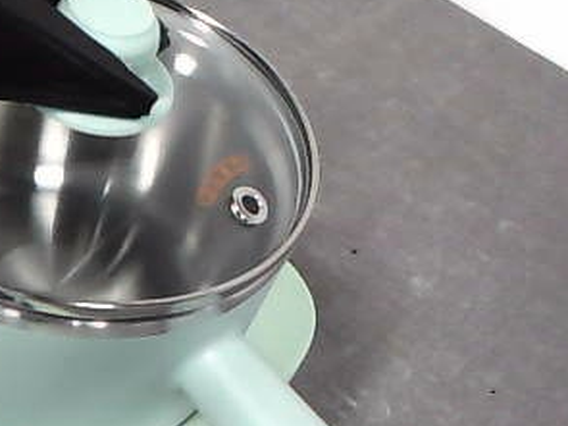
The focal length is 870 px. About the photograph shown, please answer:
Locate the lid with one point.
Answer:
(151, 130)

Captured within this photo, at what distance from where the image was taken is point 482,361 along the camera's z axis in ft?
1.523

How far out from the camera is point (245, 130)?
302 millimetres

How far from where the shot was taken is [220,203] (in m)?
0.295

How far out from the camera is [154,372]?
0.261 meters

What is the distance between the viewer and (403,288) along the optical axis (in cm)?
48.3

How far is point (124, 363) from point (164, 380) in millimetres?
22

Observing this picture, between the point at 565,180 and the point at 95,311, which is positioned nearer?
the point at 95,311

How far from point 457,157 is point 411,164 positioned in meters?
0.039

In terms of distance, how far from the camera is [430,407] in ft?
1.418

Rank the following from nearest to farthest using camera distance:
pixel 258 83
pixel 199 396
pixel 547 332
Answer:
pixel 199 396, pixel 258 83, pixel 547 332

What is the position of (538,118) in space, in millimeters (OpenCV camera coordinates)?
(178, -66, 638)

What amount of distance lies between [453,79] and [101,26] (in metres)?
0.430

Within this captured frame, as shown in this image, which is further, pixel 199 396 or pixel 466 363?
pixel 466 363

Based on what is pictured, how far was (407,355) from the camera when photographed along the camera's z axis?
0.450m

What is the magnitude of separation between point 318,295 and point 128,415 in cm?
19.8

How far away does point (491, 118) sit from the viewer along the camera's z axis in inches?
24.46

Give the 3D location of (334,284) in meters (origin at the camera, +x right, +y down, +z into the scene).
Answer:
(0.027, 0.038, 0.469)
